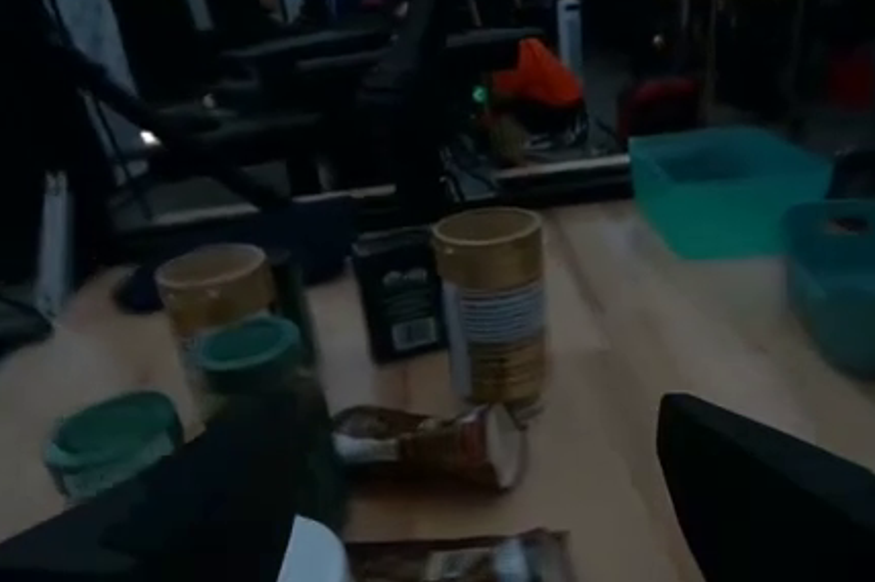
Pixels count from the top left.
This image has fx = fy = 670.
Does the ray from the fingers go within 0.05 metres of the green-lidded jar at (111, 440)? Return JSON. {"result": false}
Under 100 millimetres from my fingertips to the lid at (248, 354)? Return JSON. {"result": false}
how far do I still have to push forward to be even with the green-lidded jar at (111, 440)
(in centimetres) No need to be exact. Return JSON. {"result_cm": 9}
